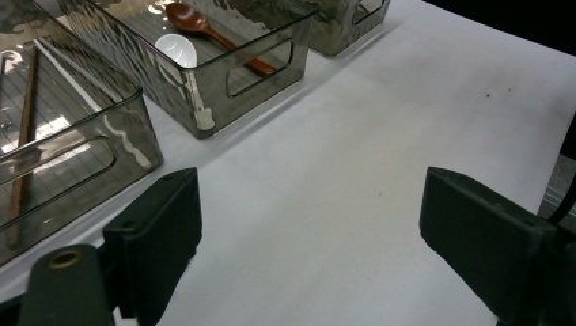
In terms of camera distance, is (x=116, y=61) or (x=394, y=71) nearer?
(x=116, y=61)

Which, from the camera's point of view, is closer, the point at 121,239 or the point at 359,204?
the point at 121,239

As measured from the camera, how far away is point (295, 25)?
267mm

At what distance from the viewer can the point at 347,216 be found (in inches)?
9.35

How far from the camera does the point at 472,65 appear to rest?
0.395 m

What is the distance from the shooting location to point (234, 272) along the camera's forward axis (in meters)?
0.203

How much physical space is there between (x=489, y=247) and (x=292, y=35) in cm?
25.1

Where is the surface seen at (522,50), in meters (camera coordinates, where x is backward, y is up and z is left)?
(-0.431, 0.166, -0.346)

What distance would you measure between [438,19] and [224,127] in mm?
408

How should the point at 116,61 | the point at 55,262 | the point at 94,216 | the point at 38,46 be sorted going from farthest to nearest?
1. the point at 38,46
2. the point at 116,61
3. the point at 94,216
4. the point at 55,262

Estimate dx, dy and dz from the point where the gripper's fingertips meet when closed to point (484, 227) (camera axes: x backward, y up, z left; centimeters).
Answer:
(4.1, -0.8, -3.9)

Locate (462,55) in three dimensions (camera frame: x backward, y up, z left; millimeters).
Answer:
(-409, 152, -244)

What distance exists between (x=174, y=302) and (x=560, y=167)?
388mm

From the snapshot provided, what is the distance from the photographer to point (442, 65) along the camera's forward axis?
38.8 cm

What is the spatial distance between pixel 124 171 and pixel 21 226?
66 millimetres

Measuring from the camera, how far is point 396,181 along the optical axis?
26.3 cm

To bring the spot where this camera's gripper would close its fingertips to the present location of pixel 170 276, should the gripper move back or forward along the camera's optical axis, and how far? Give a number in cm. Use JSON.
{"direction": "back", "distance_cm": 3.7}

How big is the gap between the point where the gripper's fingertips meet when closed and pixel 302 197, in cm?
13.2

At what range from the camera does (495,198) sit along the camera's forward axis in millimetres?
74

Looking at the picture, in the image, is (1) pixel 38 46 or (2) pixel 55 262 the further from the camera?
(1) pixel 38 46

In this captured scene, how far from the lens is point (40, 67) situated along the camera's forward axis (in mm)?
309

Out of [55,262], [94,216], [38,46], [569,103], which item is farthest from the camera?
[569,103]

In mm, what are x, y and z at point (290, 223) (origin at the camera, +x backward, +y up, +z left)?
(-229, -47, -2)

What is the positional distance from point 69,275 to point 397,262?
21.0cm

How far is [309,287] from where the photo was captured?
0.201m

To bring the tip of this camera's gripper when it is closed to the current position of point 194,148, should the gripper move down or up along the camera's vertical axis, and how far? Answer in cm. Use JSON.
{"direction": "up", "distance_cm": 2.1}

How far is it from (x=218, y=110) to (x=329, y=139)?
10.8 centimetres
